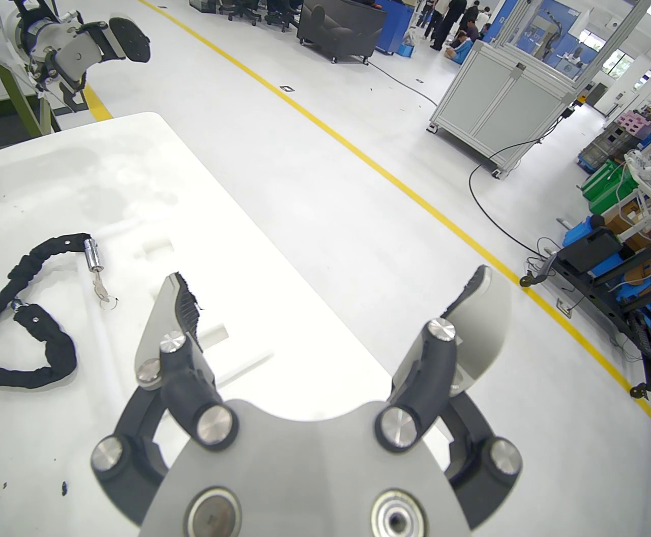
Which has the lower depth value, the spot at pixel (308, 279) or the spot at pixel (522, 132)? spot at pixel (308, 279)
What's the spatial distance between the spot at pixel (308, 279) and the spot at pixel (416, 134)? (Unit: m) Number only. 2.17
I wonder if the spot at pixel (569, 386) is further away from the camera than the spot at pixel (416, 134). No
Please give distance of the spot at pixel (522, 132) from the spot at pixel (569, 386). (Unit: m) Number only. 2.07
